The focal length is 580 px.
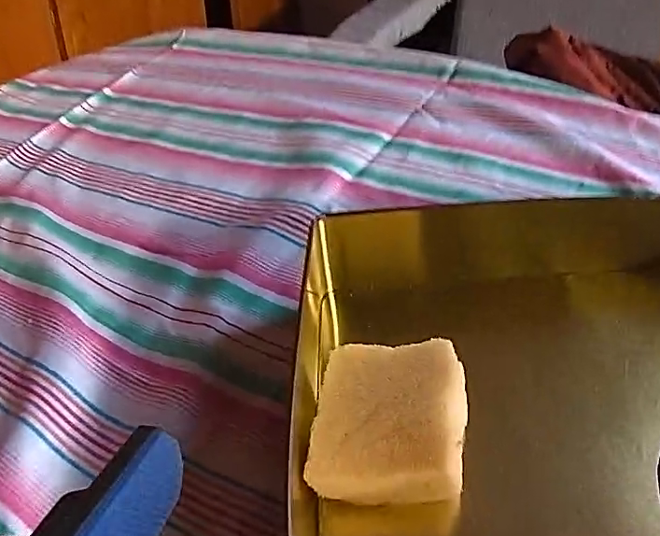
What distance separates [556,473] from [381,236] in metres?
0.142

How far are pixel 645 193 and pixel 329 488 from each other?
11.57 inches

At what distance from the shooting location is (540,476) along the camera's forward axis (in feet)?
0.712

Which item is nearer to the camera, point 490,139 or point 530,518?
point 530,518

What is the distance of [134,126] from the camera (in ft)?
1.588

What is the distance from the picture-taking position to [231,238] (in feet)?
1.156

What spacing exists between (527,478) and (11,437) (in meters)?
0.244

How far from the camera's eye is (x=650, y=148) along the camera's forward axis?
1.294 feet

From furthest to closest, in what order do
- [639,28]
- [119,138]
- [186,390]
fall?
[639,28] → [119,138] → [186,390]

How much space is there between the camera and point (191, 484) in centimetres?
23.2

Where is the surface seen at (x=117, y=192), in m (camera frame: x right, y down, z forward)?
(-0.160, -0.055, 0.405)

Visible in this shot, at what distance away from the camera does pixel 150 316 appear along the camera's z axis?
1.020 feet

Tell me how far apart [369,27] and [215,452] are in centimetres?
58.0

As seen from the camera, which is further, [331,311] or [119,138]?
[119,138]

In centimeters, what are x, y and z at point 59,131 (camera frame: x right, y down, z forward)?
(-26.4, -12.7, 49.6)

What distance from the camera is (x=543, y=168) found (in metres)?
0.384

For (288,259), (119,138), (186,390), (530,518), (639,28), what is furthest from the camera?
(639,28)

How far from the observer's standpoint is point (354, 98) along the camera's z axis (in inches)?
18.93

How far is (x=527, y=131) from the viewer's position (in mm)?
419

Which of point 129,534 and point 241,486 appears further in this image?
point 241,486

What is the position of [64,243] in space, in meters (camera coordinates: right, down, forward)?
(-0.182, -0.016, 0.362)

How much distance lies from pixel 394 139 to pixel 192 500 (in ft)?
0.986

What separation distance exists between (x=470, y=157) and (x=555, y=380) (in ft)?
0.656
